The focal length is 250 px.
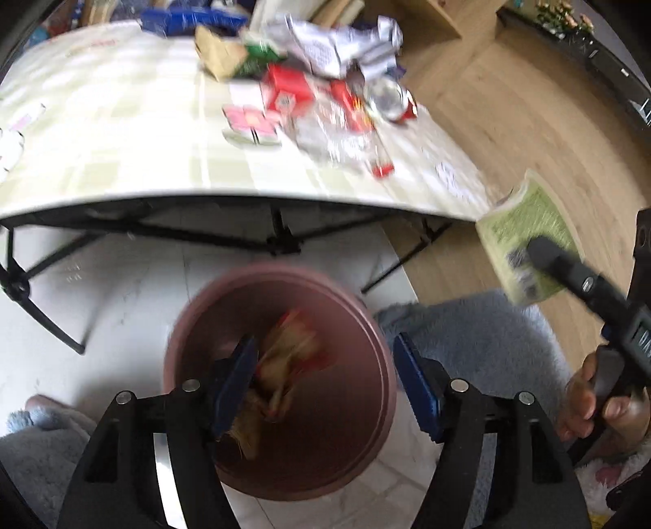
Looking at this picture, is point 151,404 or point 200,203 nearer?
point 151,404

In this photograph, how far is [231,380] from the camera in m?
0.086

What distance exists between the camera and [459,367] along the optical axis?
276 mm

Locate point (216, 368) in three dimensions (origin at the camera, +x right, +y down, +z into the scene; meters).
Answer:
(-0.044, 0.040, 0.091)

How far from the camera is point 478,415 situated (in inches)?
2.17

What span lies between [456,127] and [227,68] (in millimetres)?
864

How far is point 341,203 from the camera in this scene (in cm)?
14.0

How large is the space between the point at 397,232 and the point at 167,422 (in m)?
1.032

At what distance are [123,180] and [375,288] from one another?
0.820m

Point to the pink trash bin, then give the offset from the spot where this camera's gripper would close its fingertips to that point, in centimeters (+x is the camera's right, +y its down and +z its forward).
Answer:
(349, 455), offset (3.2, 18.9, 11.2)

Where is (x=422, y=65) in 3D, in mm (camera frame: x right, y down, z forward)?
(358, -743, 624)

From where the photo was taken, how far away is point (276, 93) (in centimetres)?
14.5

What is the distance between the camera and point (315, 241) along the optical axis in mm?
820

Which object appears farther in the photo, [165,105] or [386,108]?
[386,108]

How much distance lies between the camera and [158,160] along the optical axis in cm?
8.9

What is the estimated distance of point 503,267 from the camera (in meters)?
0.117

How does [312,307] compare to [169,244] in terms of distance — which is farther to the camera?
[169,244]

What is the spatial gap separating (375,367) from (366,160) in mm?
260
